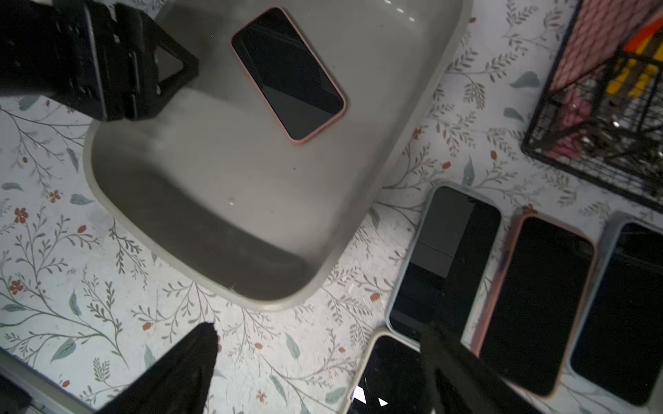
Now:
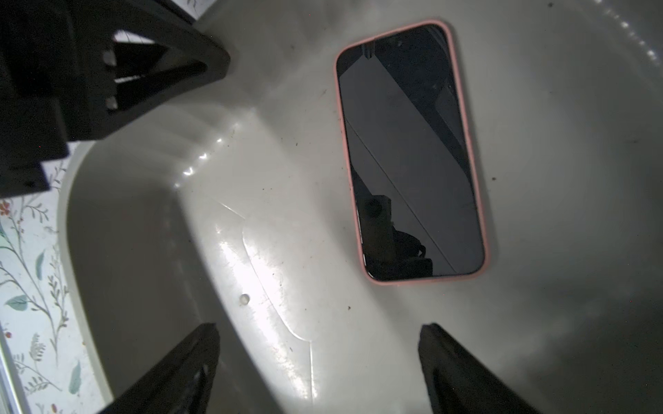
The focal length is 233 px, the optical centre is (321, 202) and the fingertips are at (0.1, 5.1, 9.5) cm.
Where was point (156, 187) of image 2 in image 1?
[143, 164]
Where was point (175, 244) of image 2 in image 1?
[169, 196]
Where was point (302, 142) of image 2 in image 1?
[230, 95]
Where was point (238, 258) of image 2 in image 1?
[214, 178]
